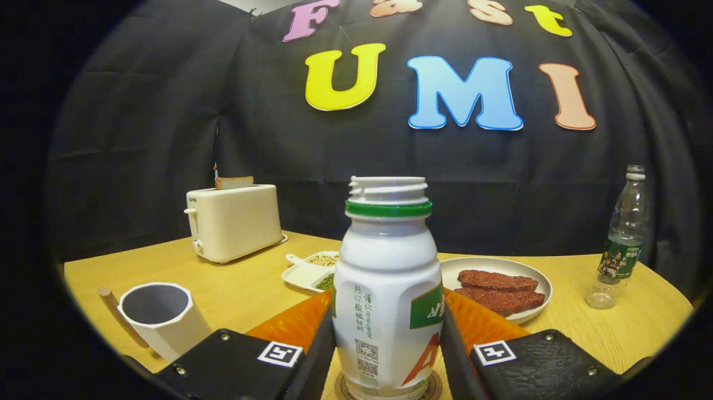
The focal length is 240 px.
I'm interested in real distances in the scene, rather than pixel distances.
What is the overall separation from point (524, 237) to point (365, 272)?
1.956 ft

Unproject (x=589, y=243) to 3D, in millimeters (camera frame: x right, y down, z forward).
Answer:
(650, 146, 408)

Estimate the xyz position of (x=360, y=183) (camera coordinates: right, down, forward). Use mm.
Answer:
(1, -7, 95)

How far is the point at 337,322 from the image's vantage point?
0.336ft

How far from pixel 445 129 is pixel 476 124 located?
8.3 cm

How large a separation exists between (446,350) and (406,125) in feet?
1.946

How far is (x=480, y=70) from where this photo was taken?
47.9 cm

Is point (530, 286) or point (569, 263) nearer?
point (530, 286)

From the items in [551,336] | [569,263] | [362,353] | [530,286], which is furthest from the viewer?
[569,263]

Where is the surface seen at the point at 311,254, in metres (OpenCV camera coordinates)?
(-0.099, 0.132, 0.489)

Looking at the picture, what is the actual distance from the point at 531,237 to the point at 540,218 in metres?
0.062

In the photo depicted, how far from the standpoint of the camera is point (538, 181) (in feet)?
1.523

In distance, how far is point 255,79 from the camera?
0.775 metres

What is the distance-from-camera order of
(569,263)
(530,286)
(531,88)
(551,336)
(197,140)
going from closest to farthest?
(551,336), (530,286), (569,263), (531,88), (197,140)

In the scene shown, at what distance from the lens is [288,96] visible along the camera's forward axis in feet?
2.357

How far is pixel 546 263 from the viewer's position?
0.346m

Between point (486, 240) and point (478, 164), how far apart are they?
22.9 cm

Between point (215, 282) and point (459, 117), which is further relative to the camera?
point (459, 117)

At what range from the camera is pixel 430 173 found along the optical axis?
1.885 ft

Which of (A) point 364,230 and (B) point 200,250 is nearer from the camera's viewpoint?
(A) point 364,230

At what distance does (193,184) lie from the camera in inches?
29.91

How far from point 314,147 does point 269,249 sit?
1.209ft

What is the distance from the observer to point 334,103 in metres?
0.655
